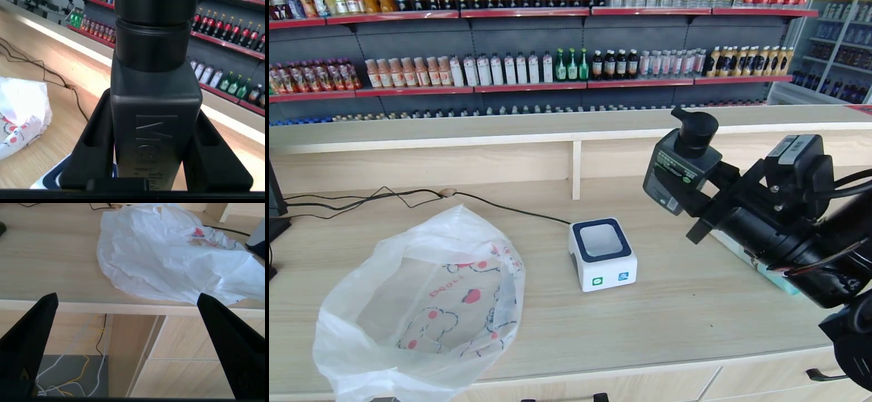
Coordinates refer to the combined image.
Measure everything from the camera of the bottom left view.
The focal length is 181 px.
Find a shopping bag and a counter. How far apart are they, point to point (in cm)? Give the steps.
Shopping bag: pixel (171, 253), depth: about 21.4 cm
Counter: pixel (38, 264), depth: about 32.7 cm
Gap in the image plane: about 20.8 cm
Depth gap = 32.7 - 21.4 = 11.3 cm
Straight-line distance = sqrt(gap in the image plane^2 + depth gap^2) = sqrt(20.8^2 + 11.3^2) = 23.7 cm
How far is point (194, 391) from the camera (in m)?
0.526
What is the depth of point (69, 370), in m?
1.159
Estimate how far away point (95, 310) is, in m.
0.277
